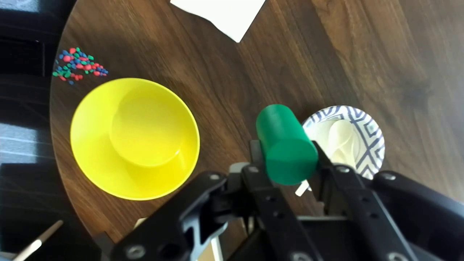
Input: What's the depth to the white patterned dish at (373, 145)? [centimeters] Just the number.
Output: 43.6
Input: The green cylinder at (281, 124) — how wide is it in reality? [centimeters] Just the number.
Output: 2.5
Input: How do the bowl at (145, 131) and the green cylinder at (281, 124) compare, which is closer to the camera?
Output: green cylinder
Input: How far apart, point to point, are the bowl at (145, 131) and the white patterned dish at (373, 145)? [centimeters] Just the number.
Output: 37.3
